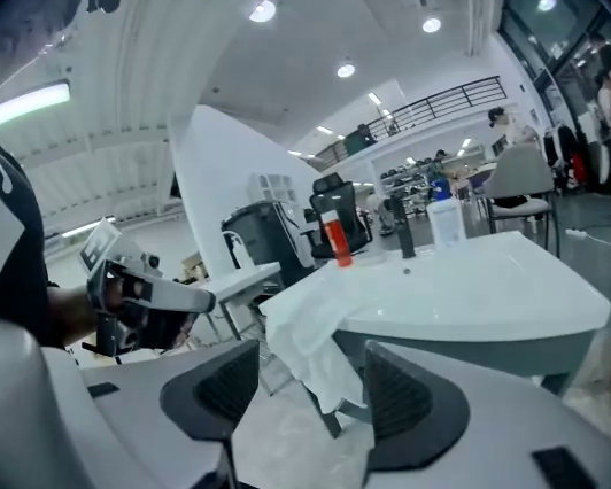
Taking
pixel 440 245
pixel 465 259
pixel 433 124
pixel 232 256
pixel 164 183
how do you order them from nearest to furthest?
pixel 465 259
pixel 440 245
pixel 232 256
pixel 164 183
pixel 433 124

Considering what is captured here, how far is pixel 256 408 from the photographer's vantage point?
834 mm

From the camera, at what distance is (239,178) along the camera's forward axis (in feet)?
9.338

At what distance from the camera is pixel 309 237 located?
1.734m

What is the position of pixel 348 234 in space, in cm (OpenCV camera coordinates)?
(45.5, -10.6, 180.1)

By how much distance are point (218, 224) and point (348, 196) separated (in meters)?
1.401

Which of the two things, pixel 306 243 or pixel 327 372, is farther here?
pixel 306 243

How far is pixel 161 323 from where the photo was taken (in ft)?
0.526

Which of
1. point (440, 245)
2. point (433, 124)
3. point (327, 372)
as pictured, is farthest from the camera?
point (433, 124)

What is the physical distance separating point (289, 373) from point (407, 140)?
6.498 meters

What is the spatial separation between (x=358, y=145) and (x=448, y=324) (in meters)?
6.586

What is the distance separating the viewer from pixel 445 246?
397mm

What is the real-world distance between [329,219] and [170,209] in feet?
15.771

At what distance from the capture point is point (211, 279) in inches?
66.00

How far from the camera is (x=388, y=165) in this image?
17.366 ft

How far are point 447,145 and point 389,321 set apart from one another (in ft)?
21.239

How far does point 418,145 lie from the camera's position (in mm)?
4548

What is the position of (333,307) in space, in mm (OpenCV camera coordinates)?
(55, 122, 320)

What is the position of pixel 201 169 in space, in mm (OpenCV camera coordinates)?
(-1127, -835, 1662)

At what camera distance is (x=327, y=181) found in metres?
1.860

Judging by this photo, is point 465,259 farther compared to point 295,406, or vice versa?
point 295,406

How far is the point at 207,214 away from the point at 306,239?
1096 millimetres

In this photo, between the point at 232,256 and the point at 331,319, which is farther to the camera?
the point at 232,256
